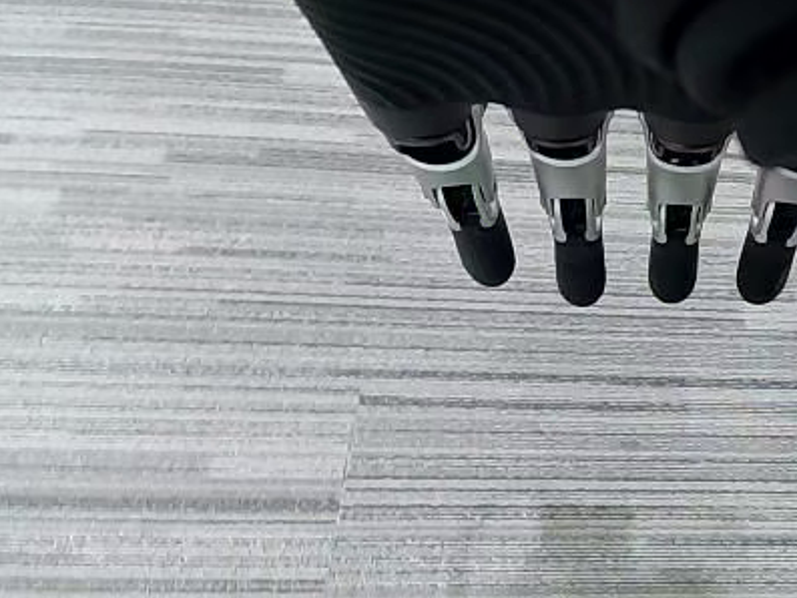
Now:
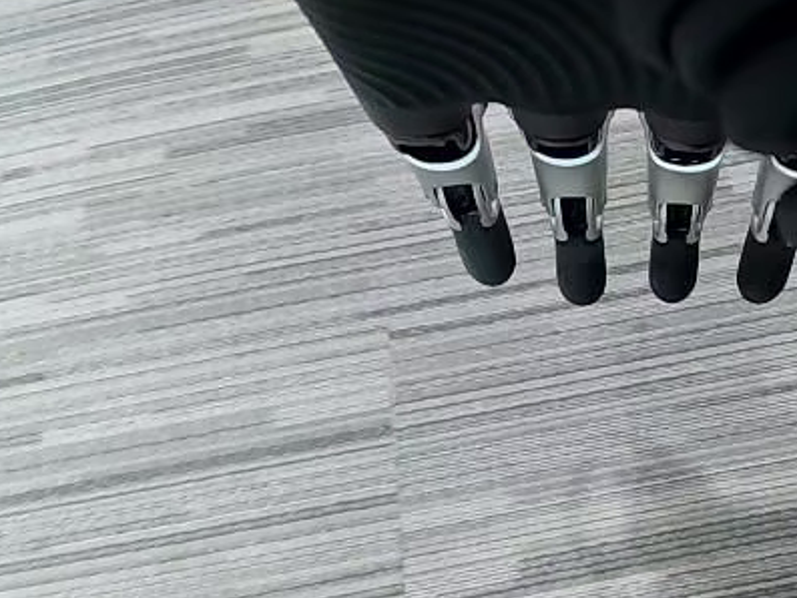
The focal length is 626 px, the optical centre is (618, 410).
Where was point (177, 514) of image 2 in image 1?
[68, 556]
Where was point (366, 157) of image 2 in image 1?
[380, 208]
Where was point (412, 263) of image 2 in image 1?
[402, 328]
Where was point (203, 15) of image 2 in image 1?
[245, 27]
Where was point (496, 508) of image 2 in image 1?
out of view
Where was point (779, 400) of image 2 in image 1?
[760, 555]
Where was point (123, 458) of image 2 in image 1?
[23, 478]
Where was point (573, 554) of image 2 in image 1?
out of view
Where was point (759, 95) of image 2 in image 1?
on the gripper
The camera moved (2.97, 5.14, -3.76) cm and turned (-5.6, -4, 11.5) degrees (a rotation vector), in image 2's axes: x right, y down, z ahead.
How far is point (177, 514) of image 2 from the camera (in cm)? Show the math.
Same point in image 1: (68, 556)
Lens distortion: small
Without the rotation = (68, 556) rotated by (5.6, 4, -11.5) degrees = (183, 581)
Shift in y = 581 − 514 = 67 px
Pixels from centre = 581 − 410 = 171 px
Depth = (focal length × move down − pixels from centre × move ahead) ÷ shift = (626 × 5.14 − 171 × (-3.76)) ÷ 67 = (3217.64 − (-642.96)) ÷ 67 = 3860.6 ÷ 67 = 57.6 cm
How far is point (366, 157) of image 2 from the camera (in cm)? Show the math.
Same point in image 1: (380, 208)
Lens distortion: small
Without the rotation = (380, 208) rotated by (5.6, 4, -11.5) degrees = (380, 193)
Shift in y = 193 − 157 = 36 px
Pixels from centre = 193 − 410 = -217 px
Depth = (focal length × move down − pixels from centre × move ahead) ÷ shift = (626 × 5.14 − (-217) × (-3.76)) ÷ 36 = (3217.64 − 815.92) ÷ 36 = 2401.72 ÷ 36 = 66.7 cm
